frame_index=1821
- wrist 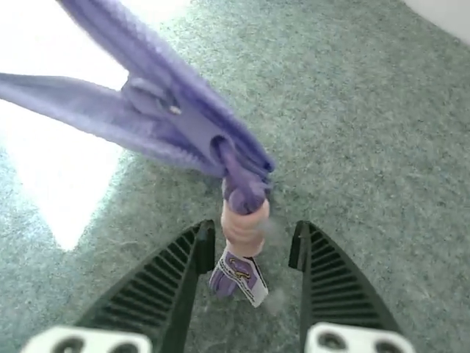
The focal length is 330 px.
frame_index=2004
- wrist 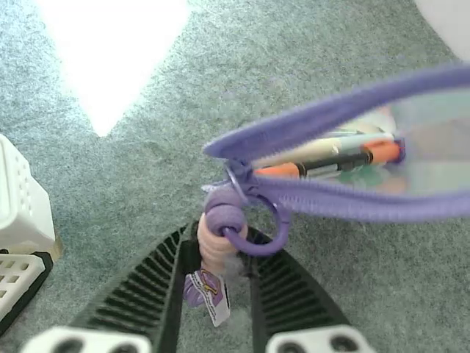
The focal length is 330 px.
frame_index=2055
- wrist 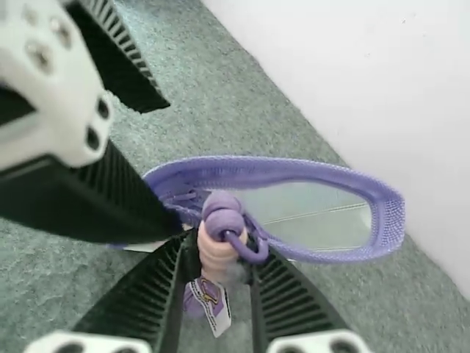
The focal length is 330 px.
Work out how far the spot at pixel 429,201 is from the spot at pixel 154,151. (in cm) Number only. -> 36.2
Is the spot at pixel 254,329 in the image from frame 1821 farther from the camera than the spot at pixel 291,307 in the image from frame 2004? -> Yes
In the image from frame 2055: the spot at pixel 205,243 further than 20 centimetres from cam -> No
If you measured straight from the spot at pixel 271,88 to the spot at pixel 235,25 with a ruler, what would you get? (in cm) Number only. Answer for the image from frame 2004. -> 8.7
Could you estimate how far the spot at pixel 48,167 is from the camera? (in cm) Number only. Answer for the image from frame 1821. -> 26.3
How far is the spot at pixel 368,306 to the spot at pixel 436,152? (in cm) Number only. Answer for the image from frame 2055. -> 20.5
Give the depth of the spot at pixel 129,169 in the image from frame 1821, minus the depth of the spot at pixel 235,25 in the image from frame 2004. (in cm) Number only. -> -10.4
